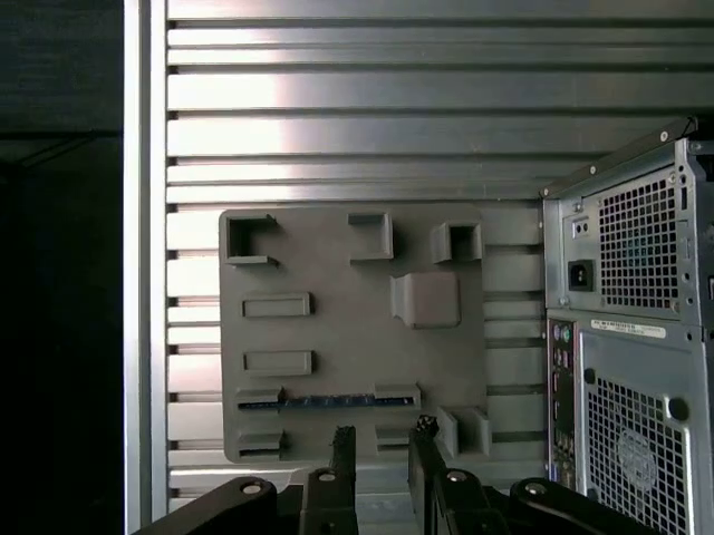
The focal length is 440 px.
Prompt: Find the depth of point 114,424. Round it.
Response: around 118 cm

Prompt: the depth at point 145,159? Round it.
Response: around 38 cm

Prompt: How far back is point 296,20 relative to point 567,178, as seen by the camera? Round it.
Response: around 5 cm

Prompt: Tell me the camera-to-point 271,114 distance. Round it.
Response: around 38 cm

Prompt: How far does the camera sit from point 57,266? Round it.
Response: around 121 cm

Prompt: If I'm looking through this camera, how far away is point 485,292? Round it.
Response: around 38 cm

